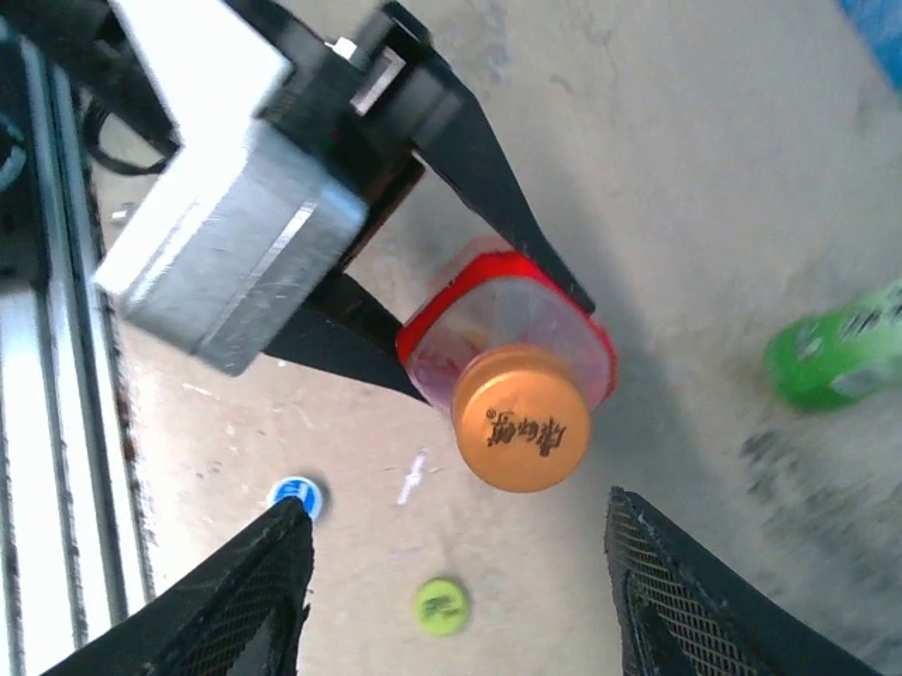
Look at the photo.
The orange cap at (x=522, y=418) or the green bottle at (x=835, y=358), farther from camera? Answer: the green bottle
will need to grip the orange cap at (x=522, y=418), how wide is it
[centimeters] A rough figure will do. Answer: About 3 cm.
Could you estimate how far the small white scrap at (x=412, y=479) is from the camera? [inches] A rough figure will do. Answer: It's about 13 in away.
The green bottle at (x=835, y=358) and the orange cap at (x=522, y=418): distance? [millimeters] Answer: Looks like 320 mm.
